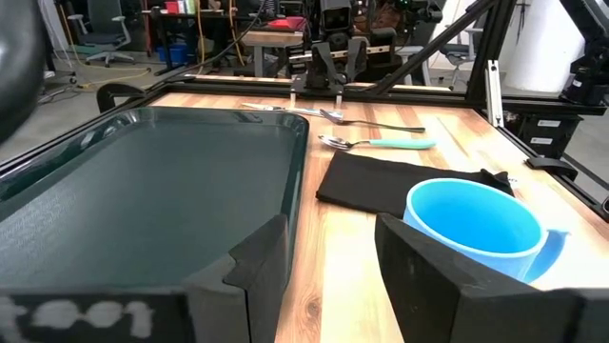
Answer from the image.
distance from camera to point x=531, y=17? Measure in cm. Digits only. 369.6
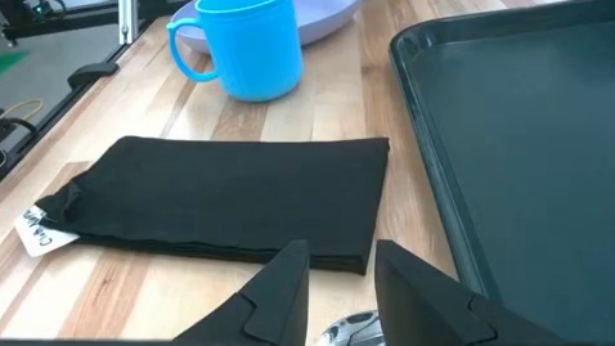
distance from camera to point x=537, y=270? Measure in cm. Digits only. 21.4
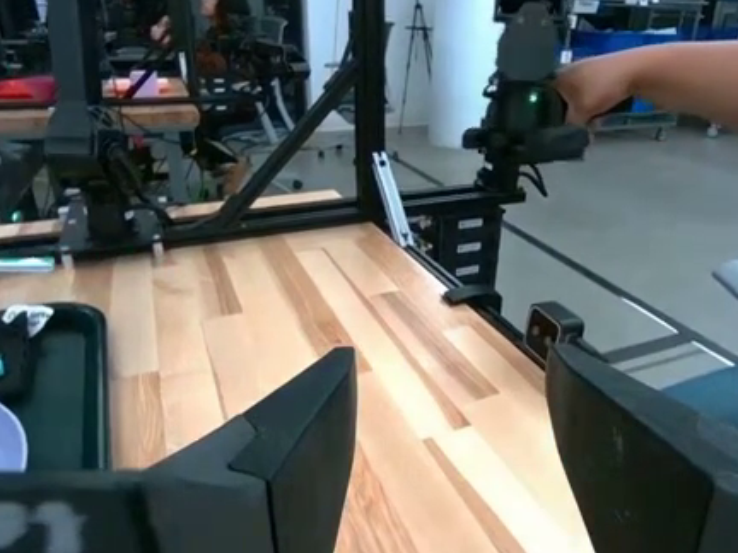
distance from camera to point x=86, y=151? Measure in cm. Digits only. 65.0
